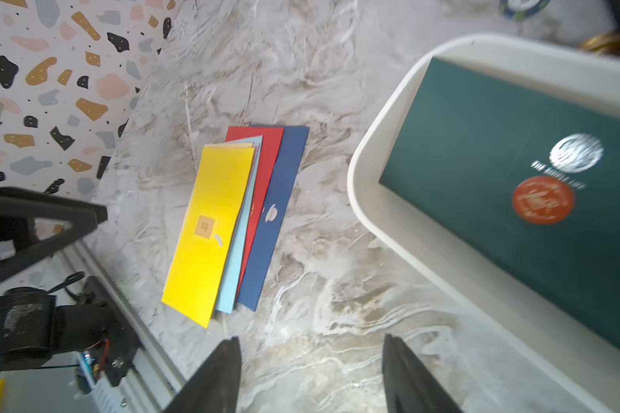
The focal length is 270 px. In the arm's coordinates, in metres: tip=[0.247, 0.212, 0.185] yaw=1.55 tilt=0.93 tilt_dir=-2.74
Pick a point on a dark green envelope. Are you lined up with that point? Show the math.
Dark green envelope: pixel (609, 262)
Spot straight below the gripper: (402, 326)
Error right in the image ≈ 0.129 m
Error up in the image ≈ 0.040 m
Image right, in the arm's axes = (cos(yaw), sin(yaw)) = (cos(1.55), sin(1.55)) = (0.021, 1.000)
Image up, in the arm's axes = (-sin(yaw), cos(yaw)) = (-1.000, 0.021)
Move = error right × image right + error up × image up = 0.129 × (0.021, 1.000) + 0.040 × (-1.000, 0.021) = (-0.037, 0.130) m
Goal = tip + move = (0.247, 0.212) + (-0.037, 0.130) = (0.210, 0.342) m
Length of the move = √((-0.037)² + 0.130²) = 0.135 m
Lined up (within 0.02 m)? 0.135 ≥ 0.02, so no
